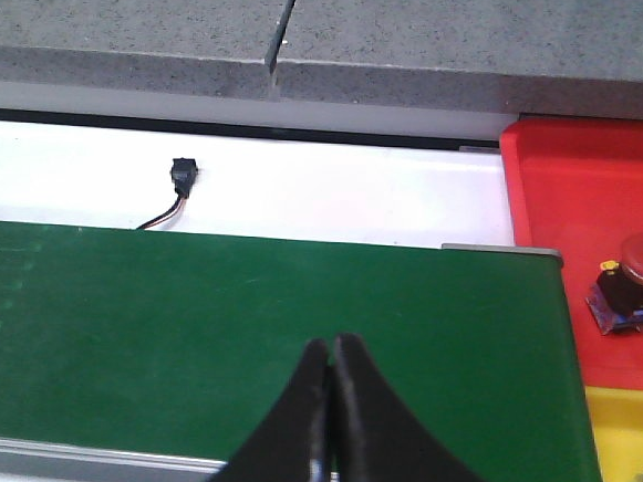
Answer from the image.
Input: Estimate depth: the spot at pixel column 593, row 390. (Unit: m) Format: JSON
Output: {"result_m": 0.340}
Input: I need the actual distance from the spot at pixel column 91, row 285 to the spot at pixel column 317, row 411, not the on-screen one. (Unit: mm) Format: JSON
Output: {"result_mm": 308}
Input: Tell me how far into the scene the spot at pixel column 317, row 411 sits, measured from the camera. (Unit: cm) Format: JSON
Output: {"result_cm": 8.5}
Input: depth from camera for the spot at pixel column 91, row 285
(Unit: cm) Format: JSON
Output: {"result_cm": 35.5}
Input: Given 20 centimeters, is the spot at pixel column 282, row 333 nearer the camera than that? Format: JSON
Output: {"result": false}
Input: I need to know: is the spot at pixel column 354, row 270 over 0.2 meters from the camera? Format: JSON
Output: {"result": true}
